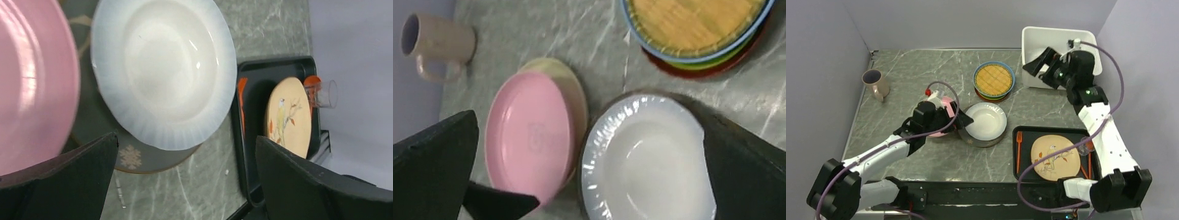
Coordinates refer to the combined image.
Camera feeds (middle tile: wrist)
The breadth of the beige mug @ (x=435, y=43) is about 13.2 centimeters.
A straight line from the pink plate @ (x=531, y=134) to the white fluted plate @ (x=647, y=181) would be 20.9 centimeters long.
The pink plate @ (x=531, y=134) has a depth from the camera of 59.3 centimeters.
In the comparison between the beige mug @ (x=435, y=43) and the white fluted plate @ (x=647, y=181), the closer to the camera is the white fluted plate.
